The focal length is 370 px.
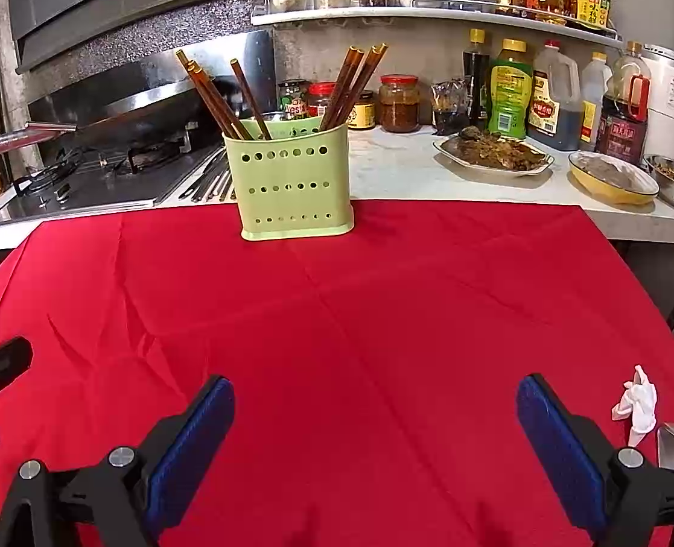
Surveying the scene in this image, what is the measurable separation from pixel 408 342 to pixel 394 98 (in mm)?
628

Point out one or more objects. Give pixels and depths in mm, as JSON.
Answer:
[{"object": "crumpled tissue", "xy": [638, 402], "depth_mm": 197}]

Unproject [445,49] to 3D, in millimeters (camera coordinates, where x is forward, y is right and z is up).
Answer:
(725, 238, 523)

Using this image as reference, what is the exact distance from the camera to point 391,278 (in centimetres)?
37.6

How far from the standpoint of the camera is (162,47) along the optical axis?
773 millimetres

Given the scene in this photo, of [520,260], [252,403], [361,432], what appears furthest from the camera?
[520,260]

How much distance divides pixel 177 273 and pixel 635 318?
0.51 m

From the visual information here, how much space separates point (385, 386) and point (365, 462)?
6.6 cm

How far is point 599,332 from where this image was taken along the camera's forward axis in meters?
0.29

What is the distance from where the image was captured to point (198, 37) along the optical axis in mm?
757

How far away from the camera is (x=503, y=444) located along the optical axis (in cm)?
22.2

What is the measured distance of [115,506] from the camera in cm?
5.4

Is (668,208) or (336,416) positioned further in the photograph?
(668,208)

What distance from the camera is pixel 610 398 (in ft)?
0.76

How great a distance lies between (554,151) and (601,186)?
0.26m

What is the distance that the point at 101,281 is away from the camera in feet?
1.35

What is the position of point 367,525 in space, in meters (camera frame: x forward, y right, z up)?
(0.190, 0.015, -0.155)

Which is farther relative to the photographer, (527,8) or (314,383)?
(527,8)
